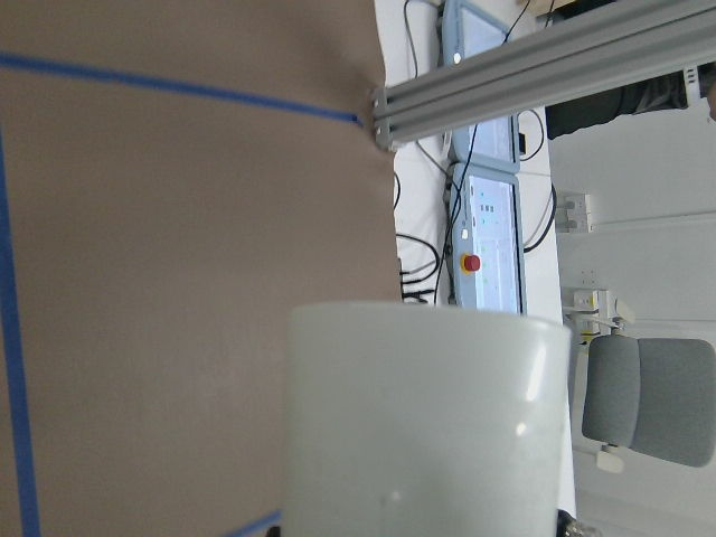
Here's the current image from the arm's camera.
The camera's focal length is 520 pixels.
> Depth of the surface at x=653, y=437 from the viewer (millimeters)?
1841mm
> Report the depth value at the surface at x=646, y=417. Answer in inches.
74.1in
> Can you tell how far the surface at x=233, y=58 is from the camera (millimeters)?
471mm
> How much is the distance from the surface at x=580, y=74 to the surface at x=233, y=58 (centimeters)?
30.5cm
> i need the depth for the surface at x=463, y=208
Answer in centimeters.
87.0cm
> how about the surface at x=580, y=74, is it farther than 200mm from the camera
yep
